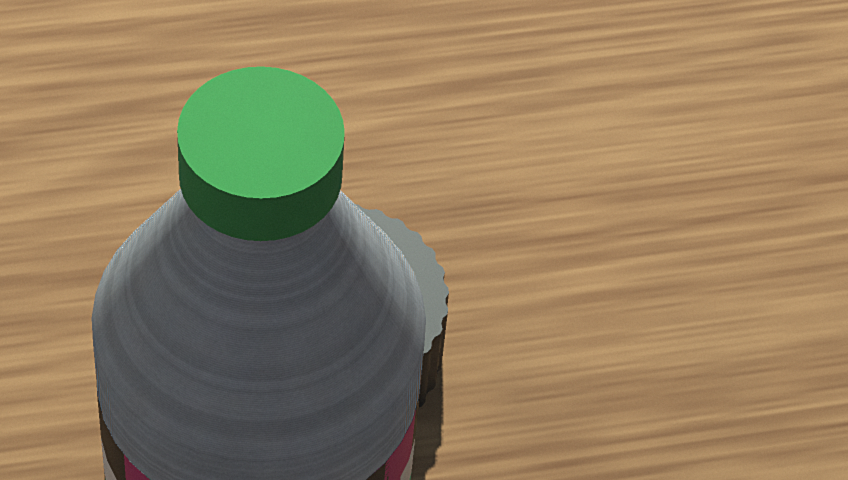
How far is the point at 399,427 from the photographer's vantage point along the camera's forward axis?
50.2 centimetres

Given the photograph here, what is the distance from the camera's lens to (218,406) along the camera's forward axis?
0.476m

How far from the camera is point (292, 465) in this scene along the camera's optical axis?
483 mm

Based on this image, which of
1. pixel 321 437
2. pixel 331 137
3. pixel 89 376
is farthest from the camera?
pixel 89 376

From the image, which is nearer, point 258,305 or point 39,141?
point 258,305

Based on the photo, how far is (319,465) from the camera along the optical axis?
0.487 meters

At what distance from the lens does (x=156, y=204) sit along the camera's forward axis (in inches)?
27.03

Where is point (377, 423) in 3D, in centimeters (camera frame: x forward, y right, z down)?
(48.8, -0.9, 3.6)

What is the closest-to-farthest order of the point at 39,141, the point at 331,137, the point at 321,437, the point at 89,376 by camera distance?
the point at 331,137
the point at 321,437
the point at 89,376
the point at 39,141

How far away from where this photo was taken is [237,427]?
0.477 metres

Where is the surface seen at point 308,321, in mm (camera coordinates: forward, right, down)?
(469, -22, 15)

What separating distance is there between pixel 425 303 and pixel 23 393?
0.350 ft

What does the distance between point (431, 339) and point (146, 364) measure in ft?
0.539

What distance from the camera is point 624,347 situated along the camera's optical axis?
668 millimetres

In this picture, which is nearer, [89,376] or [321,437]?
[321,437]

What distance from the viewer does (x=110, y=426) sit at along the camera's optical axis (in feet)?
1.652

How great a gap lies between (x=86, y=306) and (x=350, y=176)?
0.273 ft

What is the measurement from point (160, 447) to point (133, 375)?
0.050 feet

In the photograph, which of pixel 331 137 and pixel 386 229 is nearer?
pixel 331 137

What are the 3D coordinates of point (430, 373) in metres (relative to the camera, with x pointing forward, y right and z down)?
(0.649, 0.002, 0.034)

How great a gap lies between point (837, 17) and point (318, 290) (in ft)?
1.036

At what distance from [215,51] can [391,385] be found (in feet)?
0.822

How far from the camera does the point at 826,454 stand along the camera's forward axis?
2.140ft
